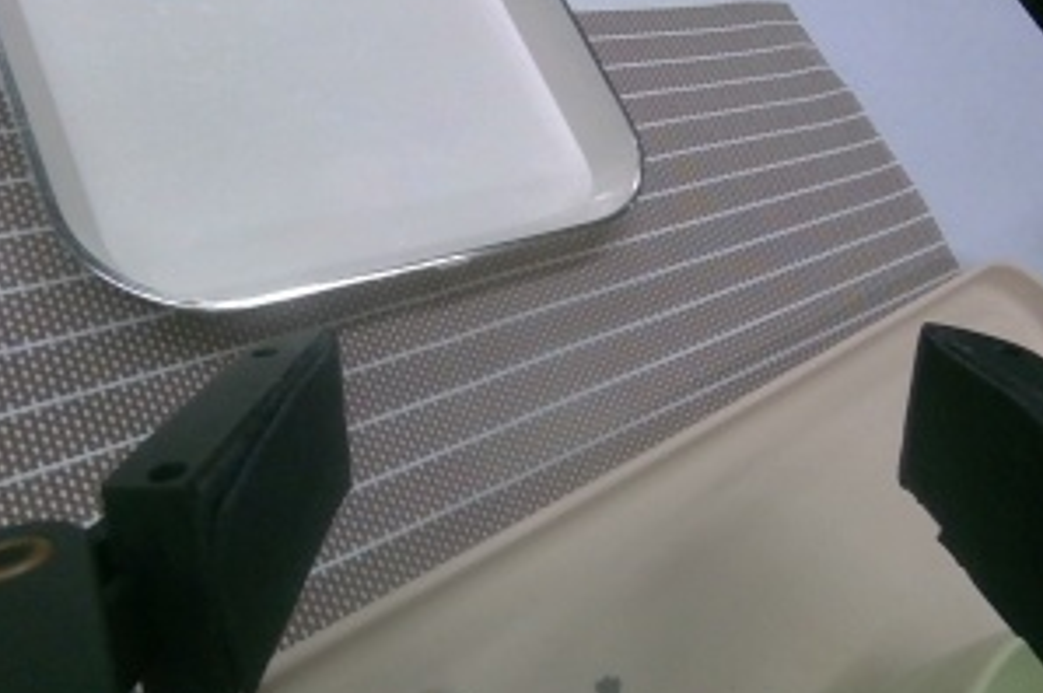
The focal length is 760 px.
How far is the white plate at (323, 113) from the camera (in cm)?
19.7
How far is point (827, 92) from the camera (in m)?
0.319
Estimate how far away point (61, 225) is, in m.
0.148
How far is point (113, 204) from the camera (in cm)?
16.5
